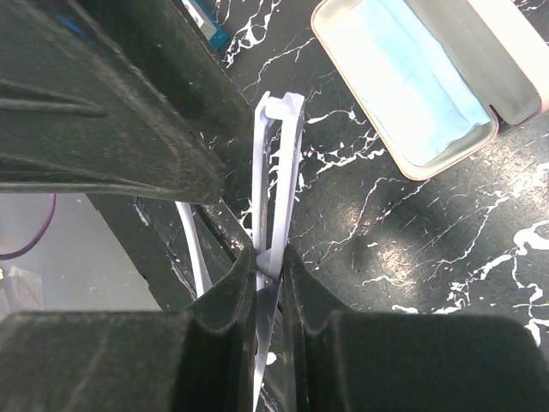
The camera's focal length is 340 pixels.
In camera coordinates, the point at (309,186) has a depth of 30.3cm.
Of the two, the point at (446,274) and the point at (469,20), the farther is the point at (446,274).
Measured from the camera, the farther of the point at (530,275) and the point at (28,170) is the point at (530,275).
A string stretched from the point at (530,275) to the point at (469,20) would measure 17.5cm.
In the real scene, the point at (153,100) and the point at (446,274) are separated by 25.3cm, point to point.
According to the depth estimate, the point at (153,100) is 7.9cm from the camera.
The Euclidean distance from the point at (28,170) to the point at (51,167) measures 0.5cm.
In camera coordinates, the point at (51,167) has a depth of 9.0cm.
